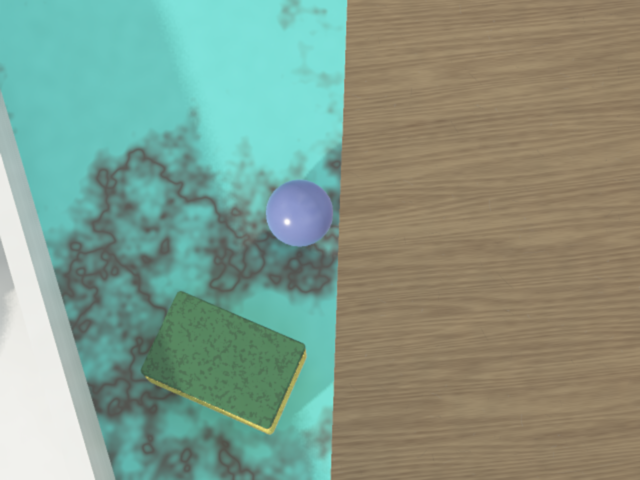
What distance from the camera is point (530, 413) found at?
5.118 feet

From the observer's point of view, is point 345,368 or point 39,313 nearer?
point 39,313

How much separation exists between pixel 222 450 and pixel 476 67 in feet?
3.44

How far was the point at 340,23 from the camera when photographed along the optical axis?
2.680 feet

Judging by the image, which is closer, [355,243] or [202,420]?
[202,420]

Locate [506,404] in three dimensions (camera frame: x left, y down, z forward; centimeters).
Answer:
(-24.5, 21.6, 156.3)

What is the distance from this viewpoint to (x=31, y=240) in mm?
724

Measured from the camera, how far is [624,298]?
1.60m

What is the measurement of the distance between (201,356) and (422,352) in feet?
2.92

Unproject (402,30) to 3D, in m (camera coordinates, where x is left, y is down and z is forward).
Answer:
(-0.118, -0.299, 1.698)

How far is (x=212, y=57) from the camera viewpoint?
2.661ft

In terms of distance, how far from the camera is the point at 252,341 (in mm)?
722

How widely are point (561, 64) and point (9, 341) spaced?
1.11 metres

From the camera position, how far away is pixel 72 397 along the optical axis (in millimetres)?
683

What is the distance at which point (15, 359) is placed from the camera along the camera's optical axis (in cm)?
75.7

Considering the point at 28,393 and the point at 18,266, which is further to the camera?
the point at 28,393

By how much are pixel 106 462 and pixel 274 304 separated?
144 millimetres
